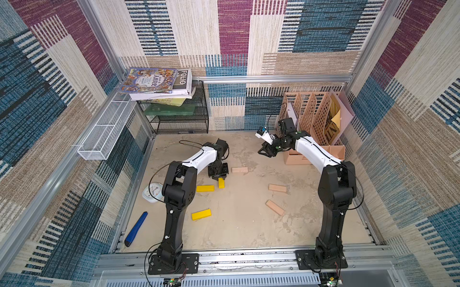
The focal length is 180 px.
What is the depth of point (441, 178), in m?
0.58
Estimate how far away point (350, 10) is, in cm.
74.6
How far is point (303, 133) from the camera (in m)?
0.72
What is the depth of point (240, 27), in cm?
77.9
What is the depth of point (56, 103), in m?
0.59
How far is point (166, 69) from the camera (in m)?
0.89
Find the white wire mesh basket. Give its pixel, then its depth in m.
(99, 141), 0.725 m
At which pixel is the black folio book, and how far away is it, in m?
(182, 89), 0.820 m
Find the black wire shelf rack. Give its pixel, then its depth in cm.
(164, 116), 116.2 cm
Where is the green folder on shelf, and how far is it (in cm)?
(150, 109), 101.4 cm
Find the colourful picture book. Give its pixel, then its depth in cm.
(140, 80), 83.0 cm
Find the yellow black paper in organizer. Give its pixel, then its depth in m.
(332, 127), 1.008 m
